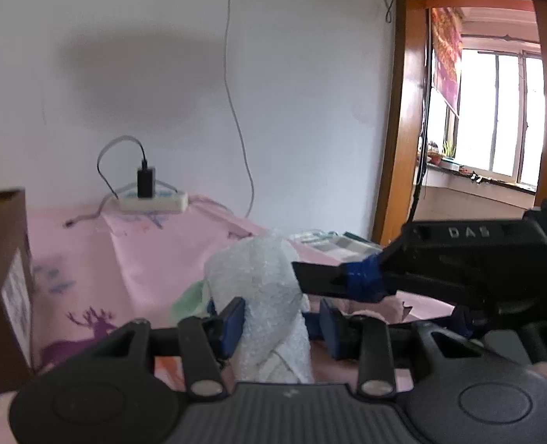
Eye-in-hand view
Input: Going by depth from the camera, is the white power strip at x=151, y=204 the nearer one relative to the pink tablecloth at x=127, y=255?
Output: no
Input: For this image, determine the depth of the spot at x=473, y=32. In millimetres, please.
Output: around 1672 millimetres
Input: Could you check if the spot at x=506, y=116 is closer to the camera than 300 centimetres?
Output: yes
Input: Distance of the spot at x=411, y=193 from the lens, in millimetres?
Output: around 1571 millimetres
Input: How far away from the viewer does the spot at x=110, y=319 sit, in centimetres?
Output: around 22.3 centimetres
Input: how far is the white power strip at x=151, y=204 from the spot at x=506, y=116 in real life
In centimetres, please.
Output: around 266.8 centimetres
